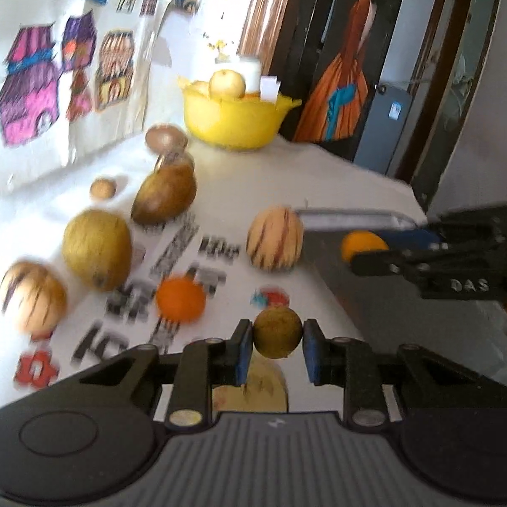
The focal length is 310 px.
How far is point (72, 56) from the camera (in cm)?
21.5
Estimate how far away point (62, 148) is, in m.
0.258
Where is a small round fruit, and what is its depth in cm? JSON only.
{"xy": [277, 325], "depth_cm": 12.8}
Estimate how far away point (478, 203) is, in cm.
117.0
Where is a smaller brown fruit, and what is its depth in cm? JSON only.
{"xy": [102, 188], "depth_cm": 28.7}
